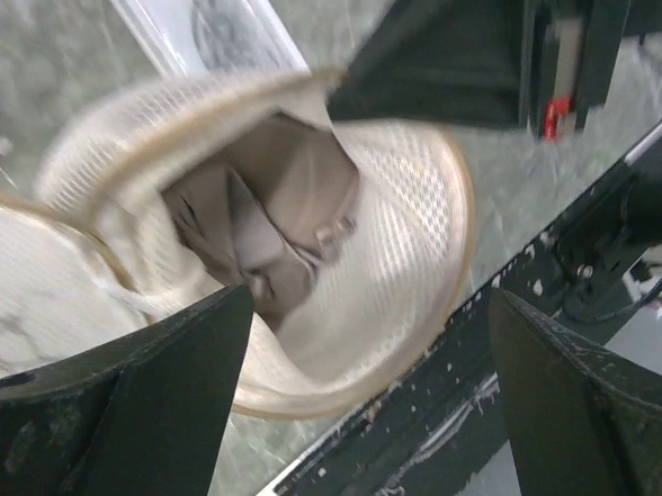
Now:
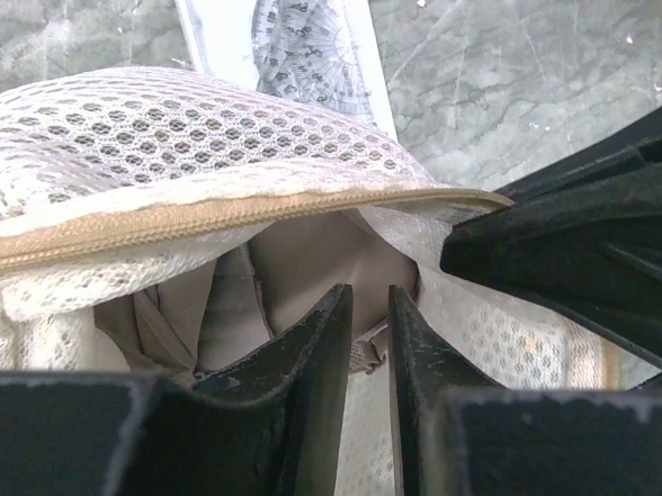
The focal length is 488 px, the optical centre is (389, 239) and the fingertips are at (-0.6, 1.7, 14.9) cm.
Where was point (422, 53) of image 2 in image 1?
[319, 20]
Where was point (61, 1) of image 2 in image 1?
[67, 70]
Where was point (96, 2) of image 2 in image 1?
[89, 63]
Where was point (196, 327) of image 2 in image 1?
[227, 238]
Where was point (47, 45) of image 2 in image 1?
[69, 101]
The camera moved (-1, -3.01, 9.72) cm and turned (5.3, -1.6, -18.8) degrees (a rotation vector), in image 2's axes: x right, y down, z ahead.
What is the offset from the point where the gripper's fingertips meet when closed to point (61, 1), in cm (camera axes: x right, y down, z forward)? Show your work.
Match in image 1: (67, 70)
Lens distortion: small
Corrected for the turn = (67, 70) rotated by (-5.3, 1.6, 18.8) degrees = (157, 34)
Shift in x = 157 - 61 = 96 px
Pixels from centre = 157 - 389 = -232 px
Depth = (focal length * move right - pixels from centre * move ahead) / shift = (488 * (-1) - (-232) * 9.72) / 96 = (-488 - (-2255.04)) / 96 = 1767.04 / 96 = 18.4 cm
Right of the camera ≈ -12.6 cm
Down from the camera ≈ -9.1 cm
From the fingertips = (right, down, depth) - fingertips = (-12.6, -9.1, 18.4) - (-0.6, 1.7, 14.9) = (-12.0, -10.8, 3.5) cm
Between the fingers? no
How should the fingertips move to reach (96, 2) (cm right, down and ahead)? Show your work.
Match in image 1: (89, 63)
Lens distortion: small
Corrected for the turn = (89, 63) rotated by (-5.3, 1.6, 18.8) degrees = (179, 34)
Shift in x = 179 - 96 = 83 px
Pixels from centre = 179 - 389 = -210 px
Depth = (focal length * move right - pixels from centre * move ahead) / shift = (488 * (-1) - (-210) * 9.72) / 83 = (-488 - (-2041.2)) / 83 = 1553.2 / 83 = 18.7 cm
Right of the camera ≈ -11.4 cm
Down from the camera ≈ -9.2 cm
From the fingertips = (right, down, depth) - fingertips = (-11.4, -9.2, 18.7) - (-0.6, 1.7, 14.9) = (-10.8, -10.9, 3.8) cm
Between the fingers? no
